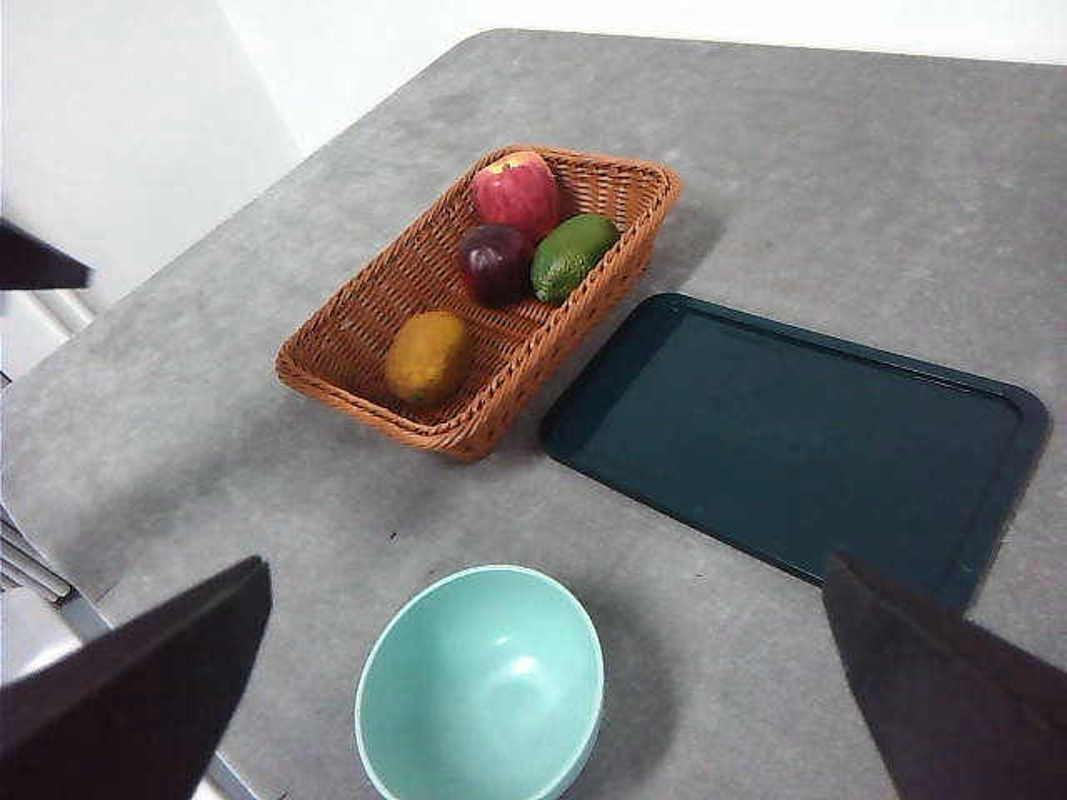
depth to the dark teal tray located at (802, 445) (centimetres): 44.6
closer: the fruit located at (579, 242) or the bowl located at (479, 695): bowl
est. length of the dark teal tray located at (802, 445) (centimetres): 26.8
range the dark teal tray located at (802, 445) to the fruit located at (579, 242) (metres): 0.212
